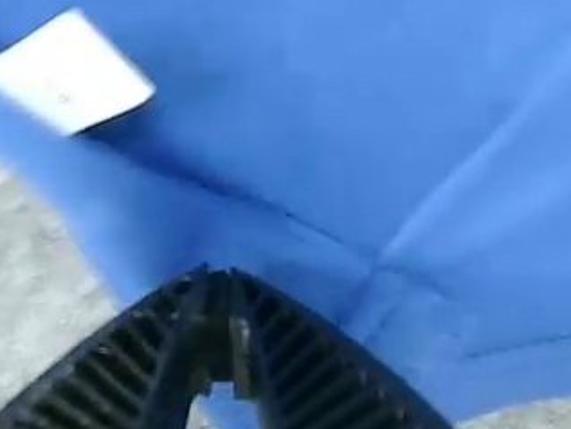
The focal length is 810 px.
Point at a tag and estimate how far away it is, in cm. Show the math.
Pixel: (63, 74)
Edge pixels: (32, 33), (92, 127)
Size in the image = √((92 − 32)² + (127 − 33)²) = 112 px
Physical size ≈ 1.8 cm
Depth = focal length × physical size ÷ size in the image = 810 × 1.8 ÷ 112 = 13.0 cm
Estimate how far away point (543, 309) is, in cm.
14.9
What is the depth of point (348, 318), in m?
0.151
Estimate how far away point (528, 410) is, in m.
0.163
